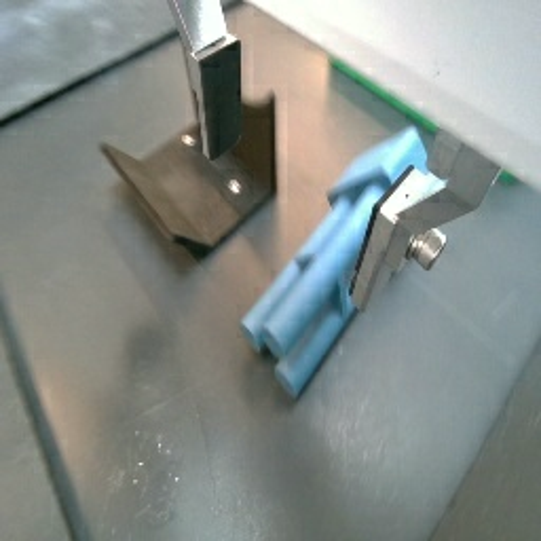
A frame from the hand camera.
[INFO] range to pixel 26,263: 0.28 m.
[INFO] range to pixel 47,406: 0.22 m.
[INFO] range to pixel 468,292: 0.24 m.
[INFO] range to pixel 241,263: 0.27 m.
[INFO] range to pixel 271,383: 0.22 m.
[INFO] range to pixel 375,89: 0.37 m.
